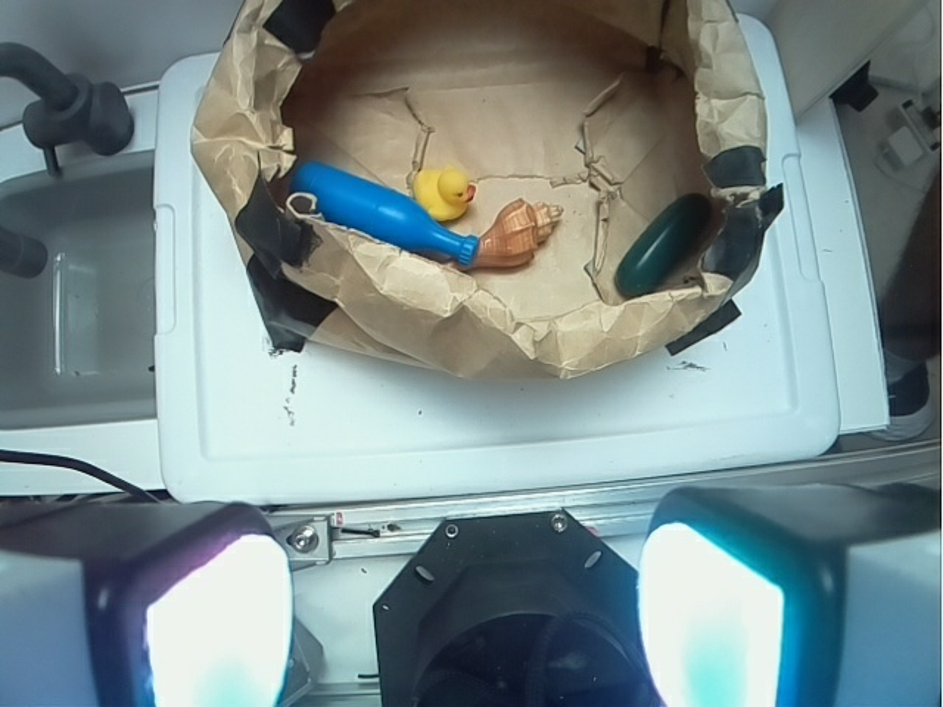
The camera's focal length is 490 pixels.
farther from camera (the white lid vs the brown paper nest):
white lid
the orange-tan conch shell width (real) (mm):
31
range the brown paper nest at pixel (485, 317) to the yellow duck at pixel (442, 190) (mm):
129
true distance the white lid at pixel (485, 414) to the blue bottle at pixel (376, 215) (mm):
131
